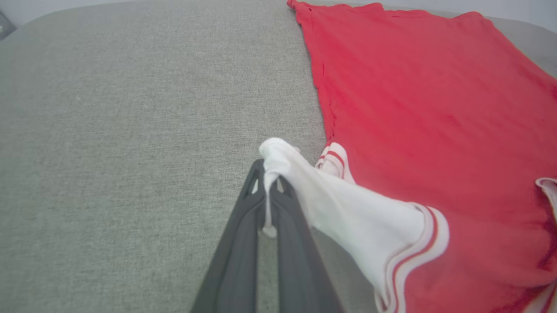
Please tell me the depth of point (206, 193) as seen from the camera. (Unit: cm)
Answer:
15cm
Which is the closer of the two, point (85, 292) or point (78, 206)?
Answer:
Point (85, 292)
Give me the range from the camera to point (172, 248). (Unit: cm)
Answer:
13cm
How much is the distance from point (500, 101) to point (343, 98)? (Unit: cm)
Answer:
19cm
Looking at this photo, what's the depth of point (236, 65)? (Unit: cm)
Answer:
23cm
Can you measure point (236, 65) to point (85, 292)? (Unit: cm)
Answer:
22cm
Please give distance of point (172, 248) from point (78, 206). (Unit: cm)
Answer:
8cm
